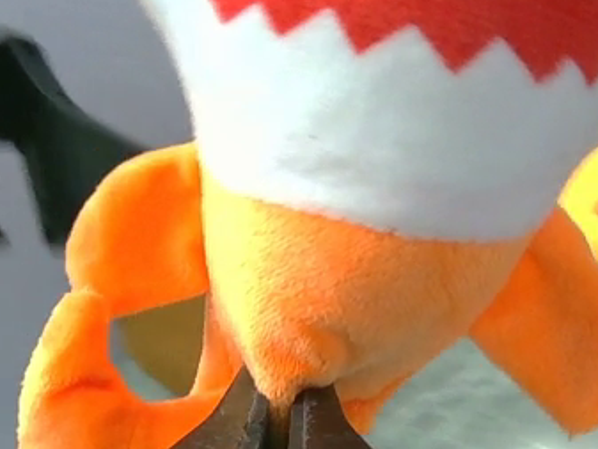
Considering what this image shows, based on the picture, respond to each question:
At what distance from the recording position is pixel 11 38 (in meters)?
0.317

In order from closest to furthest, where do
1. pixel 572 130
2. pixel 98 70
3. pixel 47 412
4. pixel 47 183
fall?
pixel 572 130, pixel 47 412, pixel 47 183, pixel 98 70

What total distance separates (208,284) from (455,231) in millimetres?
56

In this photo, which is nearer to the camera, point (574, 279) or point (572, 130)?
point (572, 130)

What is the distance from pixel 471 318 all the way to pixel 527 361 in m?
0.023

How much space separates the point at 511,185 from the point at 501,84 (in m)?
0.018

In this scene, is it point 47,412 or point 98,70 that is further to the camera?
point 98,70

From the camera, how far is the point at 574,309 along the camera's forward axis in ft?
0.445

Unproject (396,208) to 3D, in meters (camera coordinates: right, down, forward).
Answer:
(0.015, -0.002, 0.111)

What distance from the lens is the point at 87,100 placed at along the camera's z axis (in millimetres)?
671

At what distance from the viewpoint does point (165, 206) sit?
0.468 ft

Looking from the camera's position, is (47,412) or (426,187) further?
(47,412)

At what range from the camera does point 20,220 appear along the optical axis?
656 millimetres

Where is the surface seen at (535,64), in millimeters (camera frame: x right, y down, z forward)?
(33, -22, 100)

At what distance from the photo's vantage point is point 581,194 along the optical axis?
1.226ft

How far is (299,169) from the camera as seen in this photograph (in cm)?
11.2

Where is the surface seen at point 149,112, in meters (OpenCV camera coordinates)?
(-0.147, -0.109, 0.706)

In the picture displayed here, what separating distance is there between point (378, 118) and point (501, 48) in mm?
19

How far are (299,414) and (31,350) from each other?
0.644 metres

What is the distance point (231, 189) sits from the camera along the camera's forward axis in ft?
0.394

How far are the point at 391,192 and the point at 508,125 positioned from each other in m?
0.020

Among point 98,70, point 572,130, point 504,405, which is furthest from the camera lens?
point 98,70

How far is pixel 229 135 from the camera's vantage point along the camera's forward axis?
115 mm
